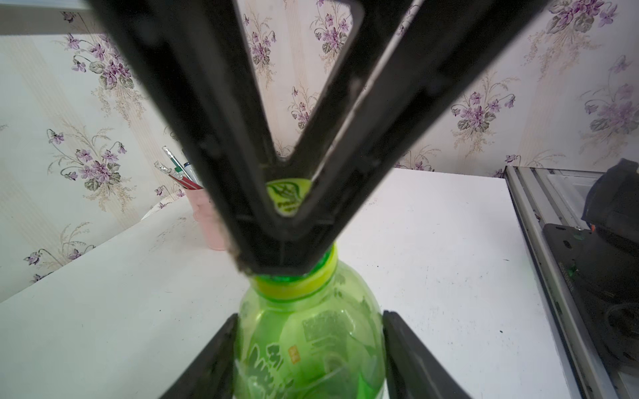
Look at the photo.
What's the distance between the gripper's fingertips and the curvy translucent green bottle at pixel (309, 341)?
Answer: Approximately 2.1 cm
